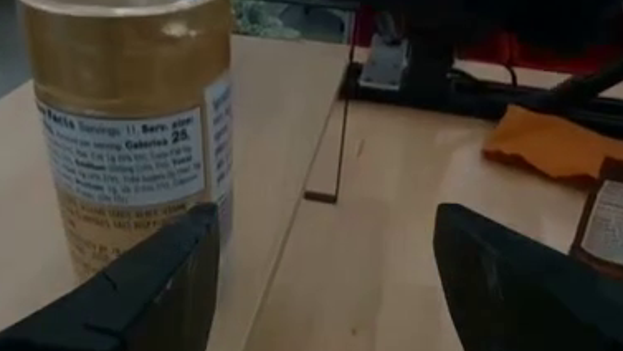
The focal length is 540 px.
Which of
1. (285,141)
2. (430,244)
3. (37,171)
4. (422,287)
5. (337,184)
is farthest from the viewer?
(337,184)

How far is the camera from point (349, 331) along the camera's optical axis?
1.230 ft

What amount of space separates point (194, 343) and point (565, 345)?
0.173 feet

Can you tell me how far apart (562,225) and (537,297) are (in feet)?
1.493

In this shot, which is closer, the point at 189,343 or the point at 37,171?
the point at 189,343

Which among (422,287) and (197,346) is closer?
(197,346)

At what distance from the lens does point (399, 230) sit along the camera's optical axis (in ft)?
1.533

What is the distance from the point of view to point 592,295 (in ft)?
0.233

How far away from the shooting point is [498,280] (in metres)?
0.085

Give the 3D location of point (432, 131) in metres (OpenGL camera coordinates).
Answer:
(0.136, 0.051, -0.616)

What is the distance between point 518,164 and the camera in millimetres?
567

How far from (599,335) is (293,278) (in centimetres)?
35.6

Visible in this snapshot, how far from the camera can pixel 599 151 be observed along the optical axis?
577 millimetres

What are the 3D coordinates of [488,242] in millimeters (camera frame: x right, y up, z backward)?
(28, -11, -89)

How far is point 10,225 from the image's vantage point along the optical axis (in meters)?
0.222

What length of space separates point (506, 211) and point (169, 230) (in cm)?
45.7

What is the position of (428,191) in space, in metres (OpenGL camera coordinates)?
(0.111, -0.014, -0.519)

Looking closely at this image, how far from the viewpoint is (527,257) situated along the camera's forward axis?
8.2cm

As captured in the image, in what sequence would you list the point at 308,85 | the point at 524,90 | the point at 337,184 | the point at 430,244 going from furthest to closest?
the point at 524,90
the point at 337,184
the point at 430,244
the point at 308,85

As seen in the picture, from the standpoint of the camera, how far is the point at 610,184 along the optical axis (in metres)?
0.359

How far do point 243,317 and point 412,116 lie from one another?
485 millimetres

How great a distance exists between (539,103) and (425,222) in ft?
0.861

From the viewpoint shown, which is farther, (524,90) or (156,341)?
(524,90)
